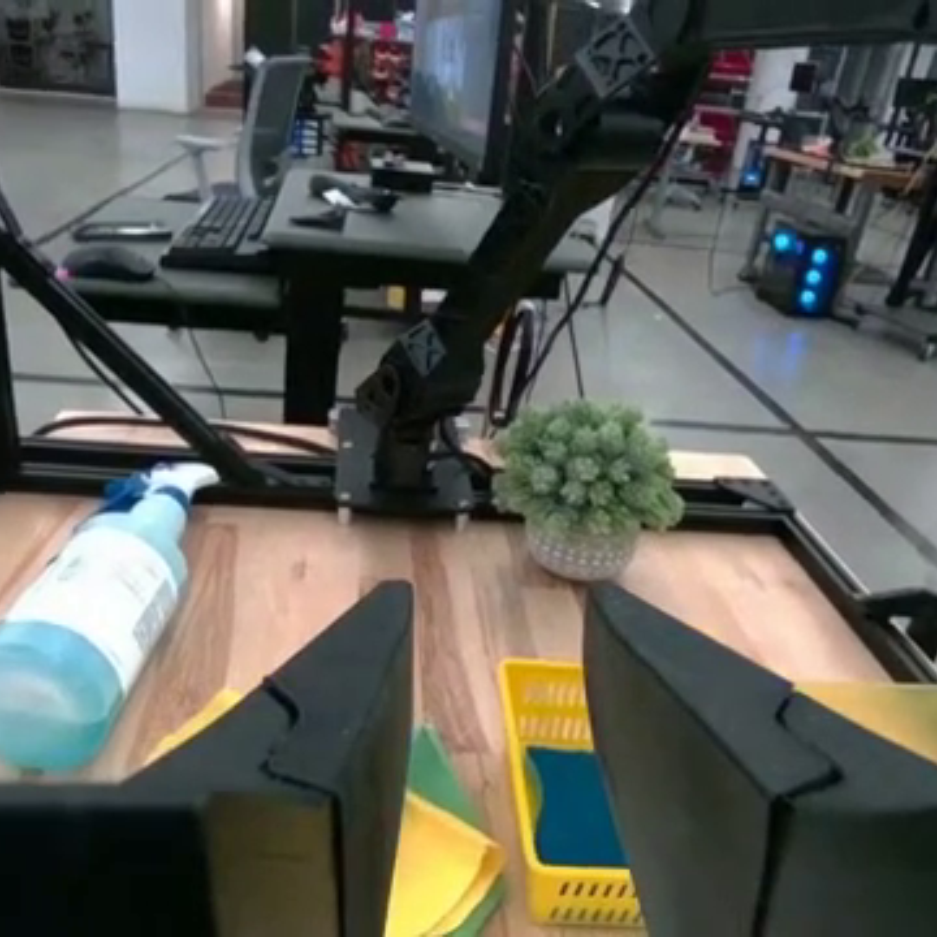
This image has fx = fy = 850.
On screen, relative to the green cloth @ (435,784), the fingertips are higher.
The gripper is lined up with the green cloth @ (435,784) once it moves 0.3 centimetres left and 28.3 centimetres down.
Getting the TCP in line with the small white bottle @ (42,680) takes 21.4 centimetres left and 20.8 centimetres down.
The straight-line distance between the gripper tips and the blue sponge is 41.3 centimetres.
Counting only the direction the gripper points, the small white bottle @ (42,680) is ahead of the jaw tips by 29.0 centimetres.
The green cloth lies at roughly 48.8 centimetres from the camera.
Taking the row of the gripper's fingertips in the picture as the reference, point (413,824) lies below it.
